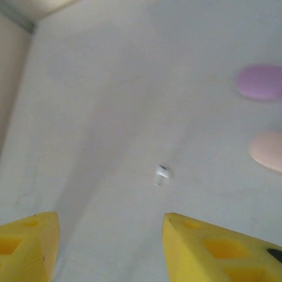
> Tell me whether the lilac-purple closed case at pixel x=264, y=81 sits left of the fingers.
no
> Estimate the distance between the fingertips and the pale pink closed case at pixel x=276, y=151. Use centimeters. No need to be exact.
25 centimeters
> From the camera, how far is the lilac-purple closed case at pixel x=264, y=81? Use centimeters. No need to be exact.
28 centimeters
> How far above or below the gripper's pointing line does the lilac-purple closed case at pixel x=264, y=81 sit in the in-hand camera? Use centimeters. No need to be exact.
1 centimeter up
